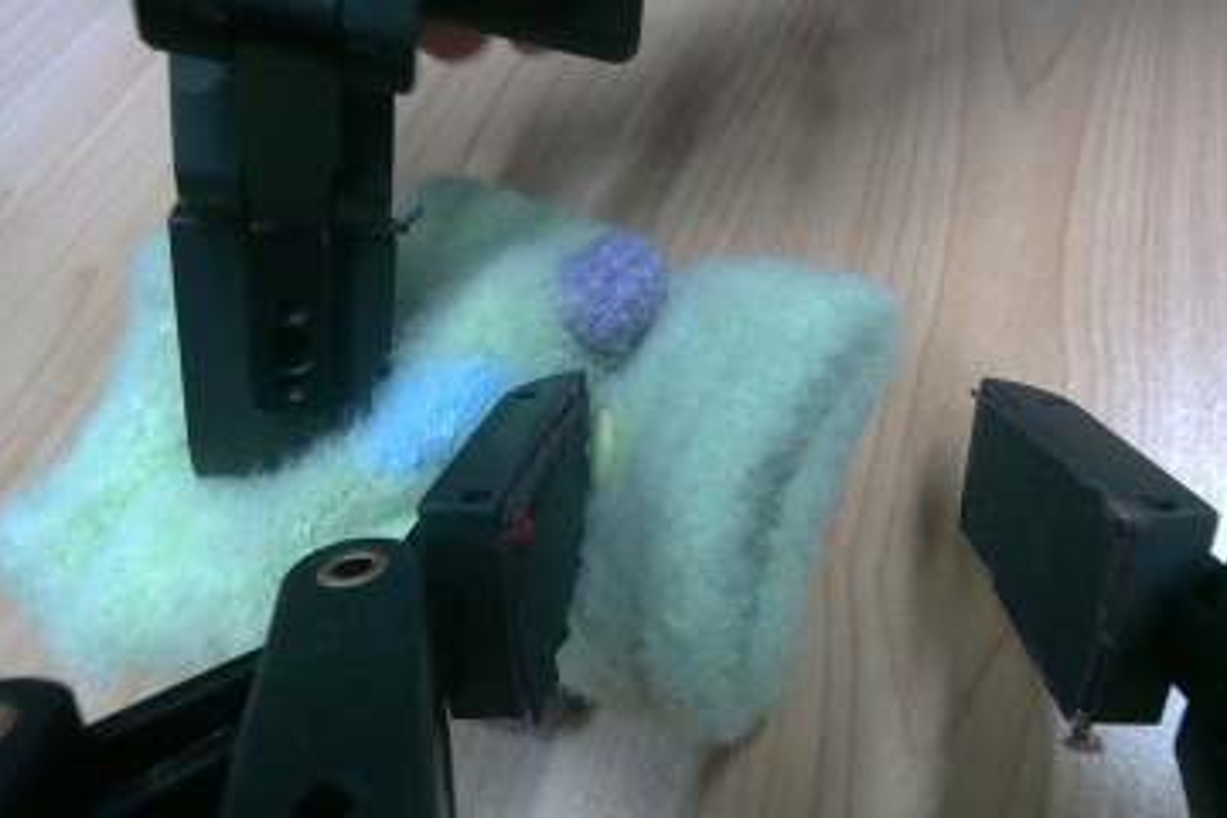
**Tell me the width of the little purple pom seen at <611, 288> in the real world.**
Approx. 1.4 centimetres

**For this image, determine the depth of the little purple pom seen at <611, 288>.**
Approx. 9.8 centimetres

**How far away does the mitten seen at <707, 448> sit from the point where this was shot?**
Approx. 8.7 centimetres

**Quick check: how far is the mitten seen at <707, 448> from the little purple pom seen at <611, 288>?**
Approx. 2.7 centimetres

